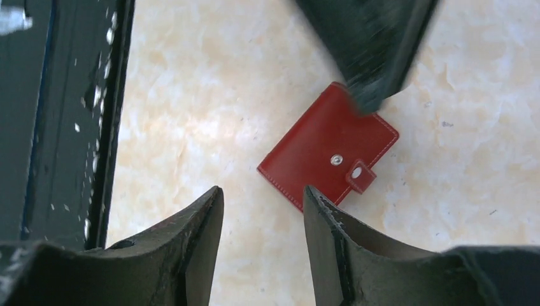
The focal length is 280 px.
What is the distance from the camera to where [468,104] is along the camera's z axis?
0.837 feet

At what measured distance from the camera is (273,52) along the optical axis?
26.4 cm

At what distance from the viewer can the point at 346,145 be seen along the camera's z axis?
0.766ft

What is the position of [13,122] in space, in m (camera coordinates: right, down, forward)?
(-0.249, -0.031, 0.264)

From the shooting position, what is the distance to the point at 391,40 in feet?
0.34

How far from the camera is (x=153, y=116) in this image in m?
0.27

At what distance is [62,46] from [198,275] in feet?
0.95

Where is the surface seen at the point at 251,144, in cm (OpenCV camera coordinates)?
(-1.7, -1.0, 26.2)

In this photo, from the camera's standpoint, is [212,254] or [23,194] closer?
[212,254]

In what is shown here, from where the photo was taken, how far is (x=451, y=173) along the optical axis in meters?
0.25

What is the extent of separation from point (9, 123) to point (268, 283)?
0.29m

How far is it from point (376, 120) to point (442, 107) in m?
0.08

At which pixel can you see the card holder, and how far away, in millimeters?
[325,156], 234 millimeters

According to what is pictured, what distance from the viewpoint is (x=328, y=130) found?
236 mm

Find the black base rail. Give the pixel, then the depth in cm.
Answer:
(57,115), 26.7 cm

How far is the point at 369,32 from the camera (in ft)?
0.35

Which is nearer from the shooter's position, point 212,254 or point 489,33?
point 212,254

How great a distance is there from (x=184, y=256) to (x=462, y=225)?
270 millimetres

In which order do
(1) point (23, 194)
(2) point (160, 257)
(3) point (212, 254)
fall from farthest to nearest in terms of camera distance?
(1) point (23, 194), (3) point (212, 254), (2) point (160, 257)
